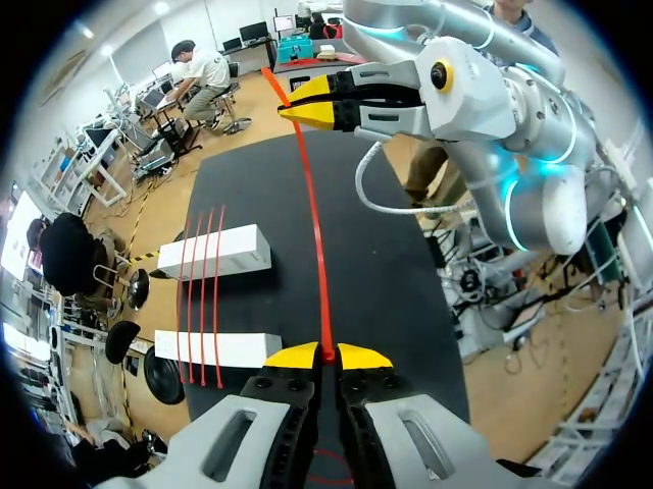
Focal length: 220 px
From where the picture was taken, the spot at (343, 192) is about 23.7 in away.
The camera sees the spot at (462, 303) at a depth of 42.5 in.
The spot at (332, 124) lies at a distance from the spot at (462, 303) of about 50.0 in.
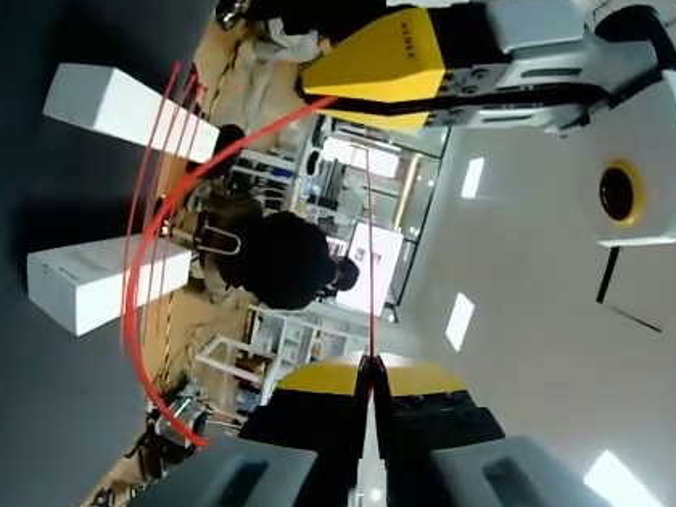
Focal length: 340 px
From where the picture was taken, the spot at (475, 227) is about 160.9 in away.
The camera sees the spot at (432, 398) at a depth of 2.9 in.
The spot at (295, 345) lies at a distance from the spot at (396, 251) of about 121.5 in.
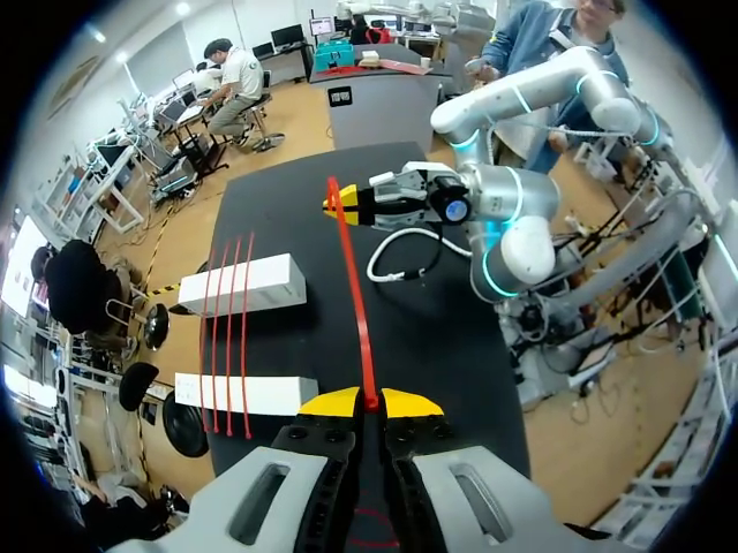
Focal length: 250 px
From where the picture was taken, the spot at (396, 334) is about 18.8 in away.
The camera sees the spot at (245, 388) at a depth of 13.1 in.
The spot at (187, 157) lies at a distance from the spot at (245, 388) of about 106.0 in.
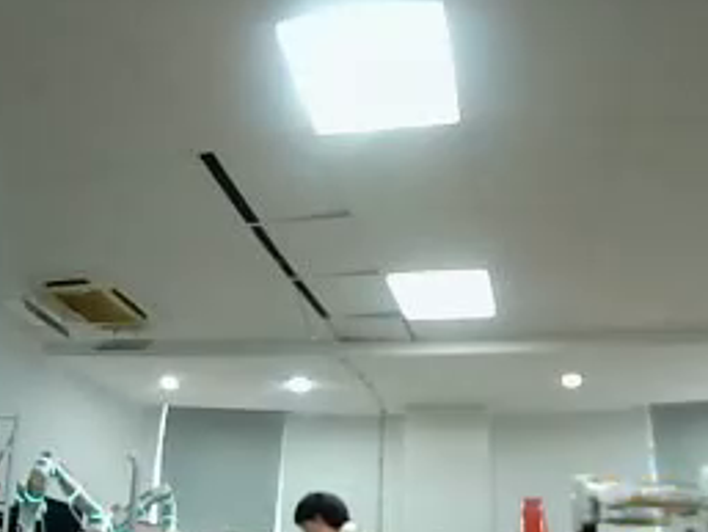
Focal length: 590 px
From where the picture was taken, the spot at (690, 266) is about 114.7 in away.
The camera sees the spot at (695, 489) at a depth of 67.4 in.
The spot at (695, 489) lies at a distance from the spot at (488, 266) of about 68.3 in.
